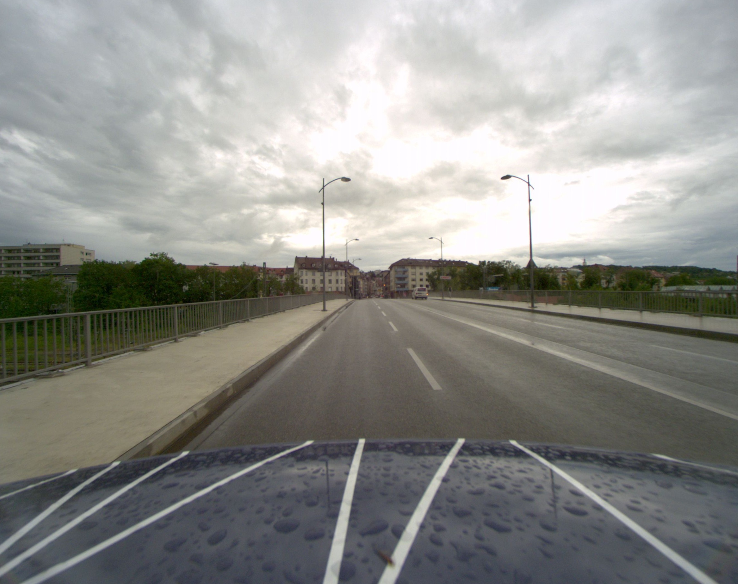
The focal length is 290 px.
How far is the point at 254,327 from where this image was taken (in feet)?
37.9

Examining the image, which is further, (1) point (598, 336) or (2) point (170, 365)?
(1) point (598, 336)

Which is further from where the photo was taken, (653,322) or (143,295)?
(143,295)

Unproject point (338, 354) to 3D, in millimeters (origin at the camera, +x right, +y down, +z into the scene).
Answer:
(-777, 1602, 7564)

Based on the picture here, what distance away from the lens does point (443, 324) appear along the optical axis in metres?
12.8

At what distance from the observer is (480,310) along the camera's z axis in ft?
63.9

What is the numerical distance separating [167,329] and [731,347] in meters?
15.0

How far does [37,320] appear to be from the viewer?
2744 inches

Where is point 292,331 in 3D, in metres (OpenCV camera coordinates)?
(-2.81, 1.43, 10.70)

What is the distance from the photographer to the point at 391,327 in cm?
1231

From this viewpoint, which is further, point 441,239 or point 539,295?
point 441,239

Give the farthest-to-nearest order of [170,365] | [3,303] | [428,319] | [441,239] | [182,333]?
[3,303] → [441,239] → [428,319] → [182,333] → [170,365]

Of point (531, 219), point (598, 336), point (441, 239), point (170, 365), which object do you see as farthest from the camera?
point (441, 239)

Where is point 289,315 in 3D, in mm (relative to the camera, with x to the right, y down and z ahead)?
(-4477, 1325, 16515)

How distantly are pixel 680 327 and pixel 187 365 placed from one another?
48.5ft

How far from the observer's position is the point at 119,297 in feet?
231

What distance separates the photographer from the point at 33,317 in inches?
2695

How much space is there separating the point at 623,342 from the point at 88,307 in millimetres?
99680

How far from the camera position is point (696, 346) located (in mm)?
7955

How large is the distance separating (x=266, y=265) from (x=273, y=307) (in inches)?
1450

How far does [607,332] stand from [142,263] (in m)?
97.9

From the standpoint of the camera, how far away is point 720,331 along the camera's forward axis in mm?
9229

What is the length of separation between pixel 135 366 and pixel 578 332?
12982mm
